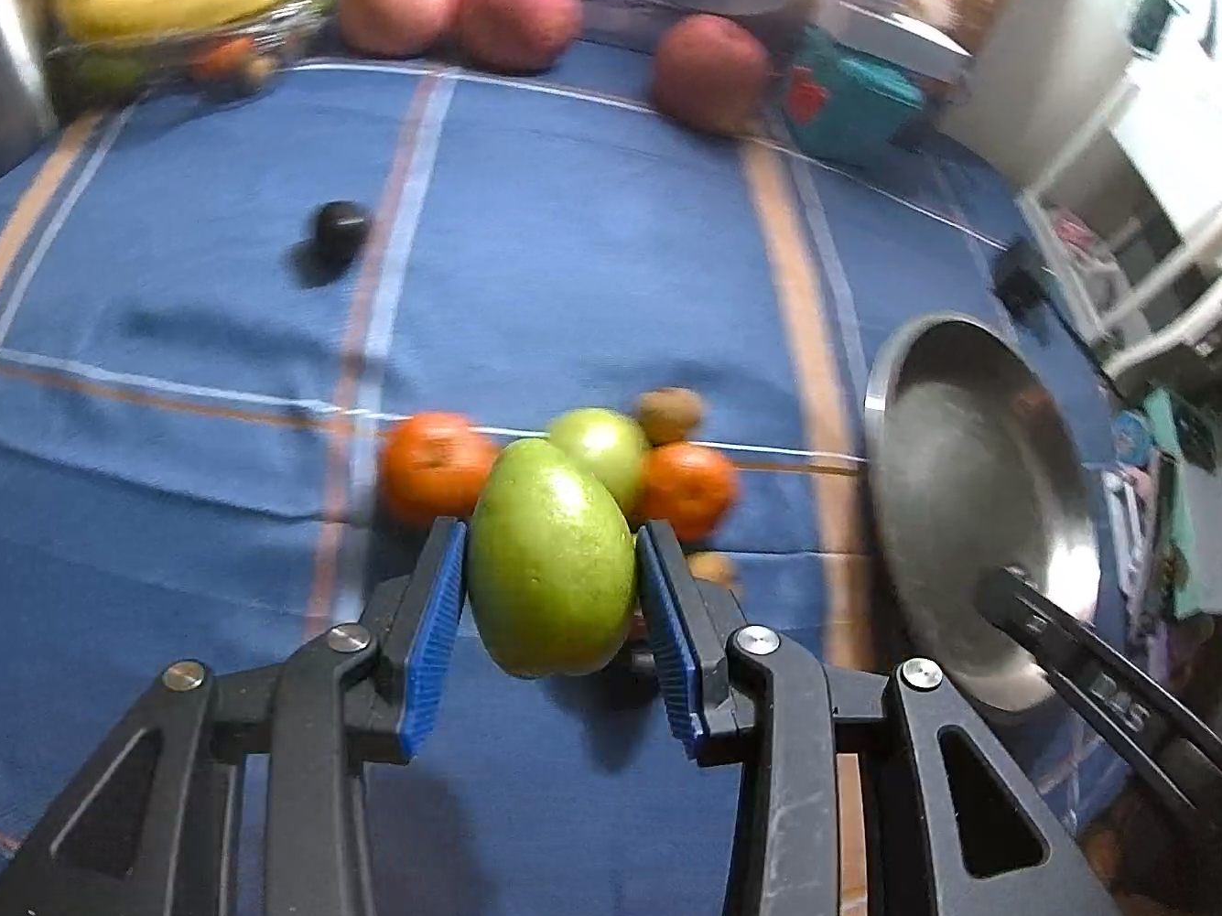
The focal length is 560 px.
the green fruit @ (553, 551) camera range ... 4 inches
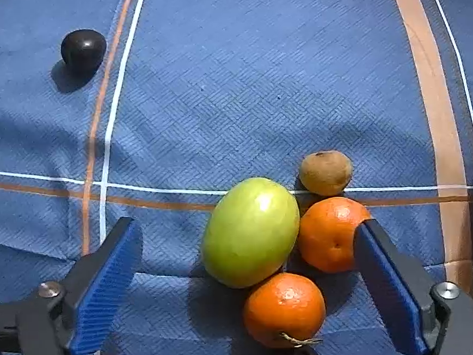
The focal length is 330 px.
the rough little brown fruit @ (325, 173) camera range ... 6 inches
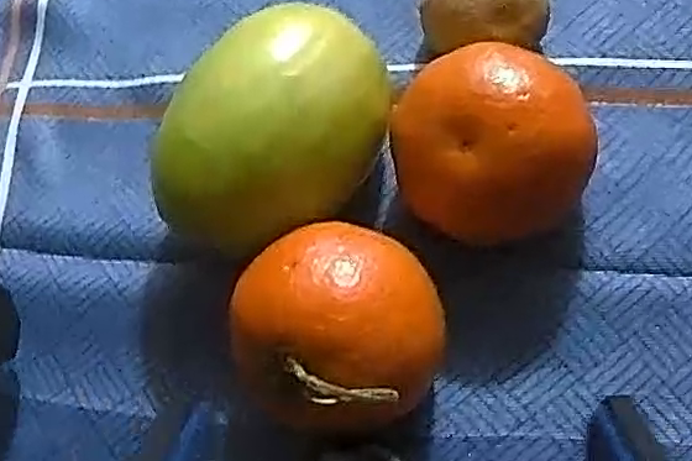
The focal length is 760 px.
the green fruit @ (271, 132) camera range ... 5 inches
